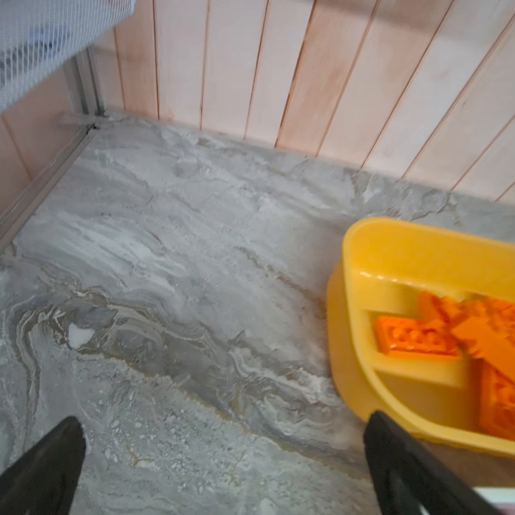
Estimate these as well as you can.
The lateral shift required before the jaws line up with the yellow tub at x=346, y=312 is 88 mm to the right.
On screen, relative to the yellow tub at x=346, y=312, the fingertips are lower.
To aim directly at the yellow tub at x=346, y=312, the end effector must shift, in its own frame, down.
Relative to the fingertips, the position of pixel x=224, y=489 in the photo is lower.
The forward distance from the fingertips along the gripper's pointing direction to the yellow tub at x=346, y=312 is 104 mm.
